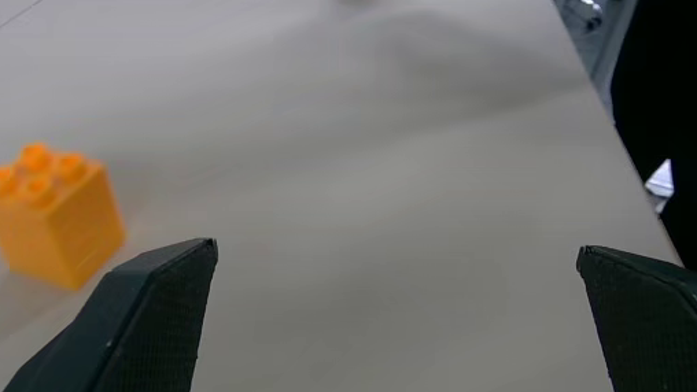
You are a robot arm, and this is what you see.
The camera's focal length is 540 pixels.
**How much distance separates the camera from the orange cube?**
17 cm.

**width check, the orange cube vs 9 cm: is it wider
True or false?**
False.

